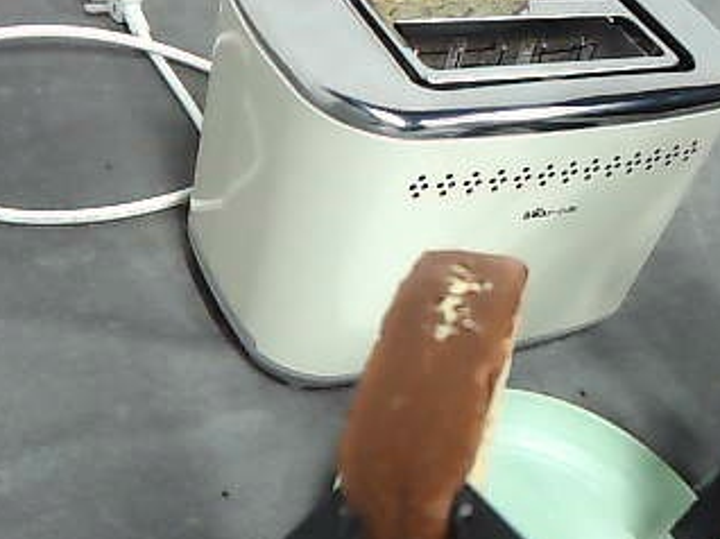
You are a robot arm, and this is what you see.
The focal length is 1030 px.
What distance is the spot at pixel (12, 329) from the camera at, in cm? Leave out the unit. 51.8
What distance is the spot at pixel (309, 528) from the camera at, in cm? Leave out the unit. 11.2
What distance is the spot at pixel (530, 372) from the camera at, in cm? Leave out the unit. 57.6
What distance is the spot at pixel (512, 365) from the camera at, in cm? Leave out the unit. 57.7
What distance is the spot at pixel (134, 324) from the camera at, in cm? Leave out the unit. 53.8
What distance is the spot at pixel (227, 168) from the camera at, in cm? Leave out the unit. 49.8
